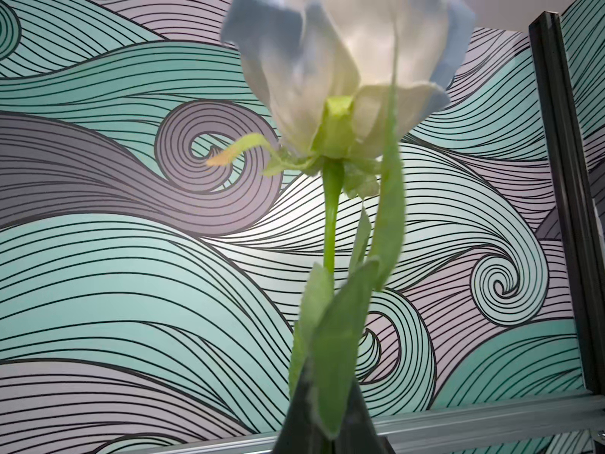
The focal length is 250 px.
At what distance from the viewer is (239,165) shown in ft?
1.139

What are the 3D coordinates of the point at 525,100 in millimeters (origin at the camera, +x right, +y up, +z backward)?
(377, 199, -397)

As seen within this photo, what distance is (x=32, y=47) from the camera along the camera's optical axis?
13.75 inches

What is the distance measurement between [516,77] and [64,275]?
70.3 centimetres

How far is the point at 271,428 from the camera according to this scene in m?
0.308

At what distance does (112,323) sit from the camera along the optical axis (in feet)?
1.023

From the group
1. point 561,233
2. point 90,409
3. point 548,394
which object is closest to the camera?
point 90,409

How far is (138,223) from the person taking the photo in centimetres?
32.8

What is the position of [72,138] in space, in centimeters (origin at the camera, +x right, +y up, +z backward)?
(-28.2, 10.2, -33.6)

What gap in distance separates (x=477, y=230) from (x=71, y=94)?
573 mm

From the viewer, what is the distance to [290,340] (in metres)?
0.322

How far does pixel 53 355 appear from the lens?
0.998 feet

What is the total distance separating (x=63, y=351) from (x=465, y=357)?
1.610 ft

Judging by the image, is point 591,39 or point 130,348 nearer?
point 130,348

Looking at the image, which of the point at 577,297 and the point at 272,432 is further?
the point at 577,297

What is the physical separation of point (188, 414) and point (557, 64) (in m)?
0.714

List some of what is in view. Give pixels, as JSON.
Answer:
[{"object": "white rose", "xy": [346, 67]}]

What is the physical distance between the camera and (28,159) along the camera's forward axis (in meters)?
0.329
